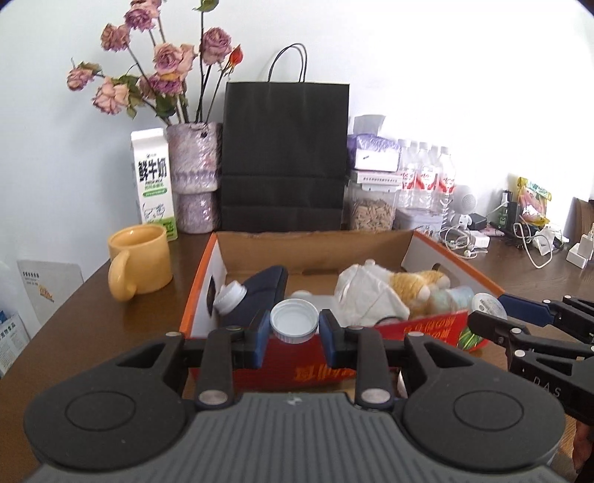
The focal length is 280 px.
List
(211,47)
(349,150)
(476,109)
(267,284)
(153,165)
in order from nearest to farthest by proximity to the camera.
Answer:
1. (267,284)
2. (211,47)
3. (153,165)
4. (349,150)
5. (476,109)

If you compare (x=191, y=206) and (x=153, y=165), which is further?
(x=191, y=206)

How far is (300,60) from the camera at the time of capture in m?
0.545

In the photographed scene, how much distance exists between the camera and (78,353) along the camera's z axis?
232 mm

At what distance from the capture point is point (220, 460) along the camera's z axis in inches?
1.52

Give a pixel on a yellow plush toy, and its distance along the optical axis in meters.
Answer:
[415,284], 0.293 meters

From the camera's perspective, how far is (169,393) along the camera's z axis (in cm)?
5.6

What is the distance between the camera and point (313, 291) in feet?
1.281

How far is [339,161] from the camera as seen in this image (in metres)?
0.536

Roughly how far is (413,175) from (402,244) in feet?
0.902

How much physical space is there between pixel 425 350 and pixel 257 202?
523mm

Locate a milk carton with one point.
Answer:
(153, 178)

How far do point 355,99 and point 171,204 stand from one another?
0.487m

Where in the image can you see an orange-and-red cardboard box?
[426,327]

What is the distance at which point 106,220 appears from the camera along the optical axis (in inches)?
26.72

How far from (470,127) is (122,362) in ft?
2.838

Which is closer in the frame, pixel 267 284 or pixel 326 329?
pixel 326 329

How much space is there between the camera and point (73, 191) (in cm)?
63.7

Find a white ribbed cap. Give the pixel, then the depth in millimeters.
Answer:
(294, 320), 140 millimeters

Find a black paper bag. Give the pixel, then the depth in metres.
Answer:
(283, 156), 0.541 metres

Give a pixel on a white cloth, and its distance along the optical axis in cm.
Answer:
(367,293), 31.2 cm

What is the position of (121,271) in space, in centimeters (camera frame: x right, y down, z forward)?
(-21.9, 2.9, 30.0)

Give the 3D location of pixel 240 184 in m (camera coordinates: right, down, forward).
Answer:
(-0.113, -0.133, 0.558)
